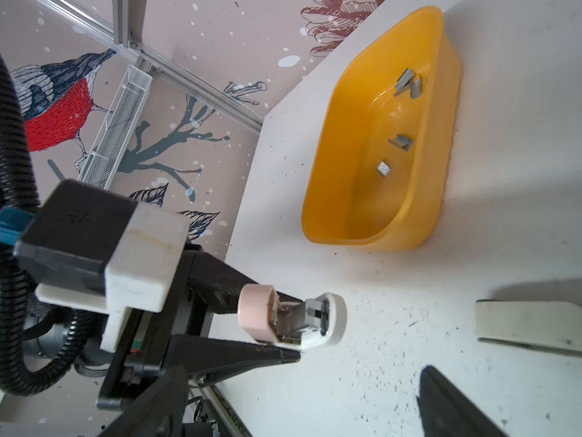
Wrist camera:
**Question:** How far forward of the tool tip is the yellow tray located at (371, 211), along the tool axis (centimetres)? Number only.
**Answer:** 24.1

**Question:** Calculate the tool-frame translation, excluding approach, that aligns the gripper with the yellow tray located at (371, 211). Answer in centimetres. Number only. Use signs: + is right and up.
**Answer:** 9.1, -4.2

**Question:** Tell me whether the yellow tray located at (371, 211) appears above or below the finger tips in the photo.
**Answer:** above

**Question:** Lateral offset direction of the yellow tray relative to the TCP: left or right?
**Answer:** right

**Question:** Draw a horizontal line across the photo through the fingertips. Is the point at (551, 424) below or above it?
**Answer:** below

